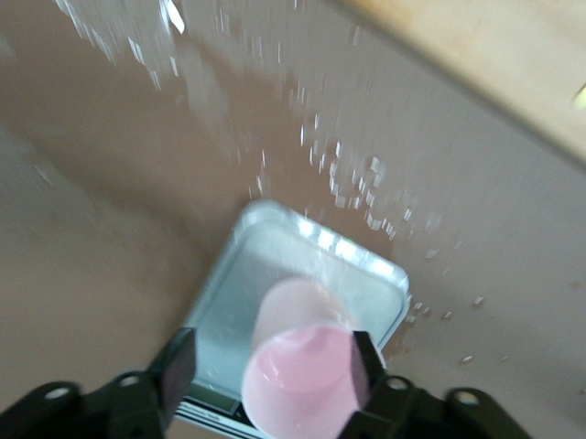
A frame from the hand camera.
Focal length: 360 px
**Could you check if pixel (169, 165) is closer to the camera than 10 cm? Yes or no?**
no

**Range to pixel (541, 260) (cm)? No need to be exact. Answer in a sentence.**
The camera is separated from pixel (541, 260) by 31 cm.

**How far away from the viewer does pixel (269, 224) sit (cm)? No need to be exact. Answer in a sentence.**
Pixel (269, 224) lies at roughly 25 cm from the camera.

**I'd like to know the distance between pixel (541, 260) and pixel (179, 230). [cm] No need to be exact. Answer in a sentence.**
The distance of pixel (541, 260) from pixel (179, 230) is about 31 cm.

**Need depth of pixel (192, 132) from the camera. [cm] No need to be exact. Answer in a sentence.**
Relative to the camera, pixel (192, 132) sits at a depth of 26 cm.

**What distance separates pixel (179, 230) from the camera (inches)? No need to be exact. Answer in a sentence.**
The camera is separated from pixel (179, 230) by 11 in.

